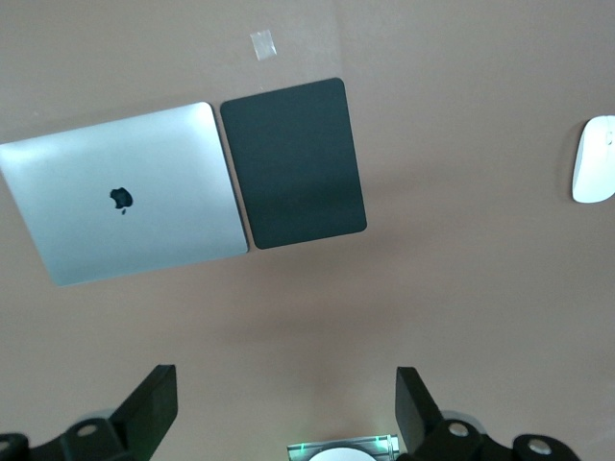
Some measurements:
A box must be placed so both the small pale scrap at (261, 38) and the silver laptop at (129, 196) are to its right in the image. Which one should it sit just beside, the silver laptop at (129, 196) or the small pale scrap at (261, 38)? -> The silver laptop
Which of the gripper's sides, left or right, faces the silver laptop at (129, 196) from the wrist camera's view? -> Left
